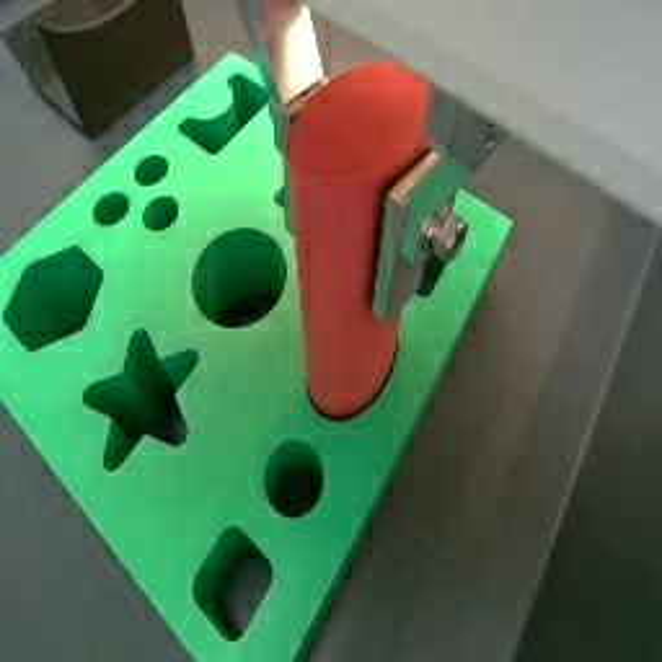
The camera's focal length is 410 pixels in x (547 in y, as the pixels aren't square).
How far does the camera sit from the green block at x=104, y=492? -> approx. 18.1cm
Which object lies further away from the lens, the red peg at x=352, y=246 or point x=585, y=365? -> point x=585, y=365
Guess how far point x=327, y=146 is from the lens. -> approx. 11.9cm
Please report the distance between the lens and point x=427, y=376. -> approx. 20.1cm
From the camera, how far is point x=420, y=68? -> approx. 7.6cm
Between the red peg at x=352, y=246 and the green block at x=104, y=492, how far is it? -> approx. 14.2cm
